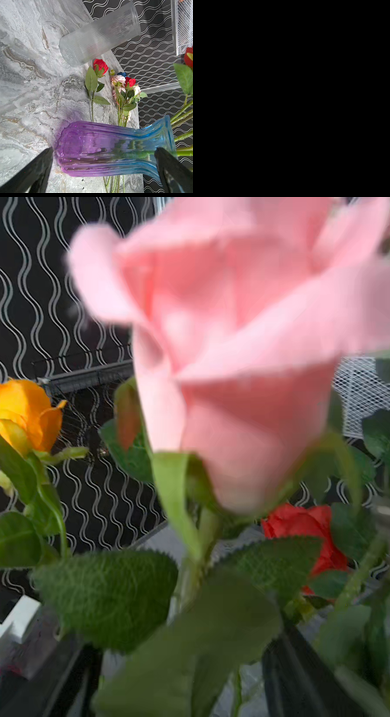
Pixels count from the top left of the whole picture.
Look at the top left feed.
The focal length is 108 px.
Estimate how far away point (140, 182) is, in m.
0.63
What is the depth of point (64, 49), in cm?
28.7
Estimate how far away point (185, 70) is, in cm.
17.9
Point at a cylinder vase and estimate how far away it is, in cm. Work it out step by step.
Position in the image: (99, 33)
Edge pixels: (62, 56), (137, 16)
Apparent size = sqrt((137 - 62)^2 + (56 - 16)^2) = 85 px
Actual size: about 20.2 cm
Distance = focal length * actual size / apparent size = 108 * 20.2 / 85 = 25.7 cm
